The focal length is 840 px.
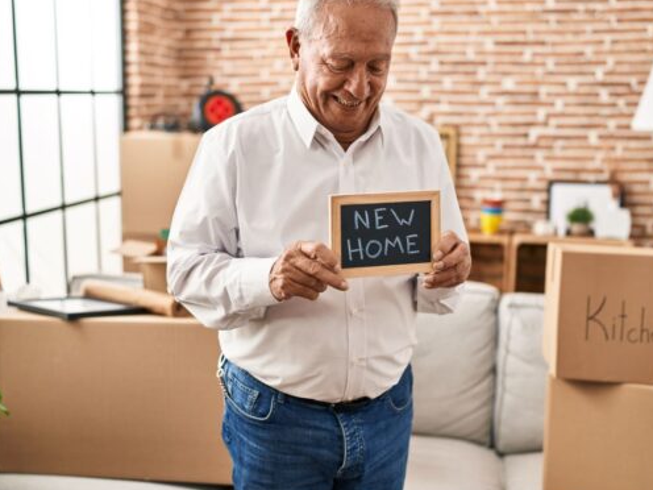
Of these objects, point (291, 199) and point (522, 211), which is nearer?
point (291, 199)

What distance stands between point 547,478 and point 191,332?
0.96 m

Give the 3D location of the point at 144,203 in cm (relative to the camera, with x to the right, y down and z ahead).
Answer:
(-85, -19, 394)

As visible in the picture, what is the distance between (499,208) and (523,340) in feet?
7.89

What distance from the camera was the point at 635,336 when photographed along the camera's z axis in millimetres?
1967

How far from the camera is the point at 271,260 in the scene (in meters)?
1.36

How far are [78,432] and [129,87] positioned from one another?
282 cm

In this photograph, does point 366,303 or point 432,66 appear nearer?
point 366,303

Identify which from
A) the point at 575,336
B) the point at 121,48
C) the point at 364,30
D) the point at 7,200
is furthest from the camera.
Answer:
the point at 121,48

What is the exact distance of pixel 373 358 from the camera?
1480 mm

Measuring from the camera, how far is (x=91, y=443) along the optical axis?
2202mm

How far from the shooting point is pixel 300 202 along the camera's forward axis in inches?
57.5

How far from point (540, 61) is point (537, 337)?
2.77 meters

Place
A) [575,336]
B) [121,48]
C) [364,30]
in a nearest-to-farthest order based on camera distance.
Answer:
[364,30] → [575,336] → [121,48]

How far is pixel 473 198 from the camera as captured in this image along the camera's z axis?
498cm

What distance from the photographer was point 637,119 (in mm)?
4351

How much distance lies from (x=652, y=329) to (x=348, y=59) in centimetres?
104

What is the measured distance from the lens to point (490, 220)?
4.74 meters

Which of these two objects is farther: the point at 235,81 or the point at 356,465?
the point at 235,81

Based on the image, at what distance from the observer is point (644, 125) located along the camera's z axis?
14.1 feet

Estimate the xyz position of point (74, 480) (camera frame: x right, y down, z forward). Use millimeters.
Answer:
(-654, 609, 2193)

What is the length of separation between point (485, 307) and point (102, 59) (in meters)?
2.77

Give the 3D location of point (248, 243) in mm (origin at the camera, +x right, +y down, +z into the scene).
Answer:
(-135, -3, 1458)
